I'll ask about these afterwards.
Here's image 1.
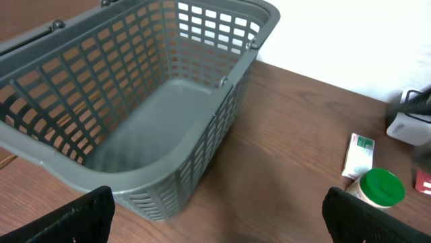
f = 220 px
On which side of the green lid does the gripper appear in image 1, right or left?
Left.
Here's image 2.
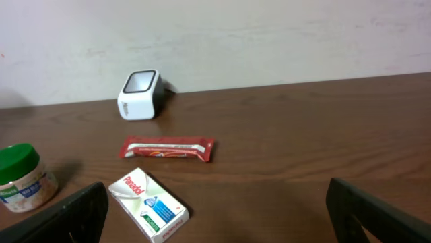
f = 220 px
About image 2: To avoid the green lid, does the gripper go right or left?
Right.
